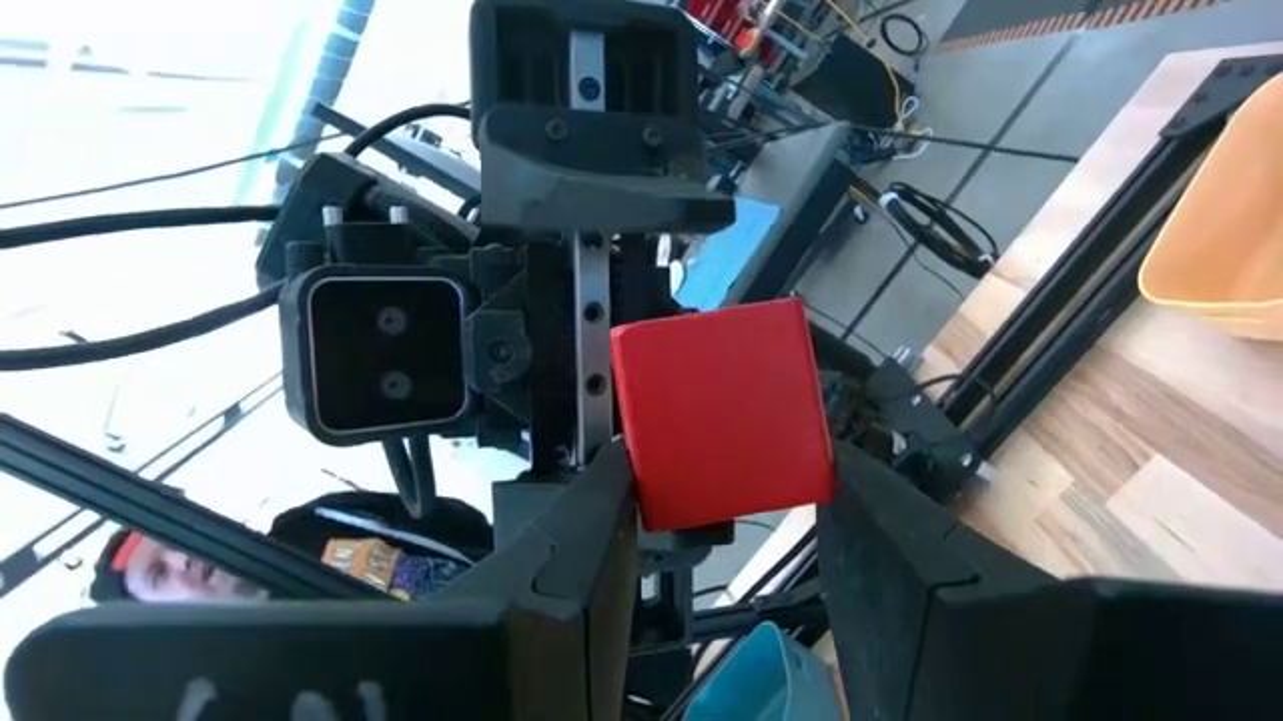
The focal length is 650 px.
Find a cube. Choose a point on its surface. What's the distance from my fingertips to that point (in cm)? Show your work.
Where the fingertips would meet: pixel (714, 477), depth: about 10.9 cm
Cube: pixel (724, 409), depth: about 9.6 cm
Ahead = object depth - fingertip depth = 9.6 - 10.9 = -1.3 cm
Right of the fingertips: about 0.0 cm
Down from the fingertips: about -1.2 cm
Straight-line distance = sqrt(ahead^2 + right^2 + down^2) = sqrt((-1.3)^2 + 0.0^2 + (-1.2)^2) = 1.8 cm
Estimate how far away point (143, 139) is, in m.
2.843
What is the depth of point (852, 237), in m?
3.437
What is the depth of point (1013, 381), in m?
0.501
